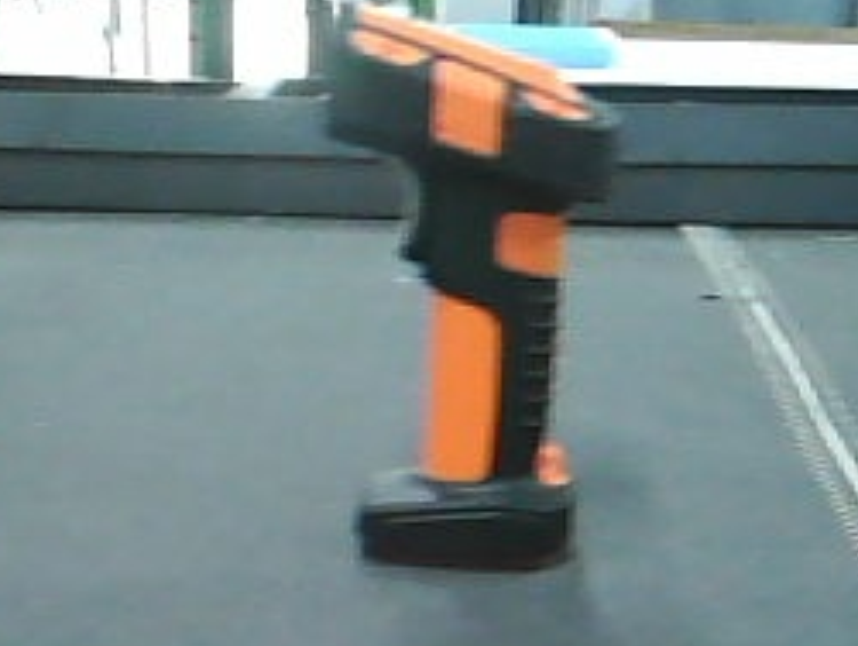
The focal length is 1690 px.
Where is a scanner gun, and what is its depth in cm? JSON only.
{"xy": [478, 290], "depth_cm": 56.0}
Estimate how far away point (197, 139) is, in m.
1.28
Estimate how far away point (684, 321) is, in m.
0.90
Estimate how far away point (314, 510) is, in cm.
62.3
